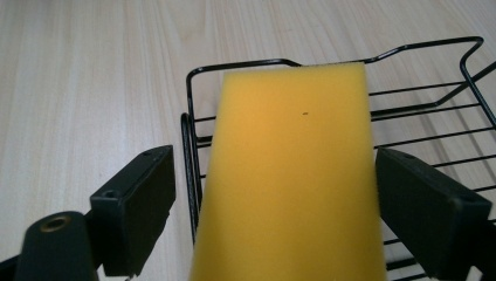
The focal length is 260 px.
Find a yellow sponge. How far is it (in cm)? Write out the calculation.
Pixel: (290, 226)
Endpoints: (208, 172), (373, 172)
Size in the image = 373 - 208 = 165 px
Physical size ≈ 6.3 cm
Distance from the camera = focal length * physical size / size in the image = 260 * 6.3 / 165 = 9.9 cm
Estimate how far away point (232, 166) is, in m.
0.107
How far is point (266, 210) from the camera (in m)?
0.099
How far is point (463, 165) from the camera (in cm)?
19.0
